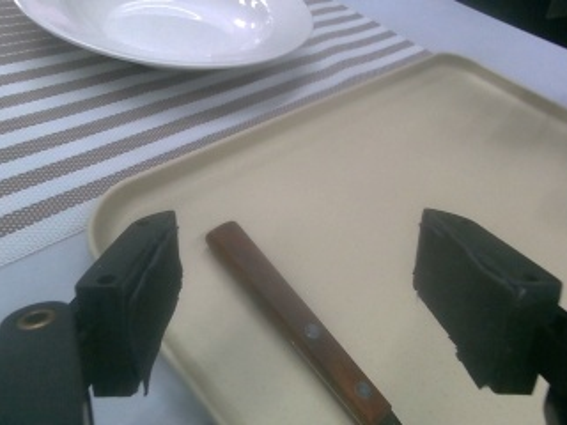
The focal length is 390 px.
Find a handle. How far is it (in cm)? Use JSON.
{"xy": [296, 323], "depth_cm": 15.2}
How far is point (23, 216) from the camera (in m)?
0.17
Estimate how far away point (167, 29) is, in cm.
30.5
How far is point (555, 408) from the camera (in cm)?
6.2
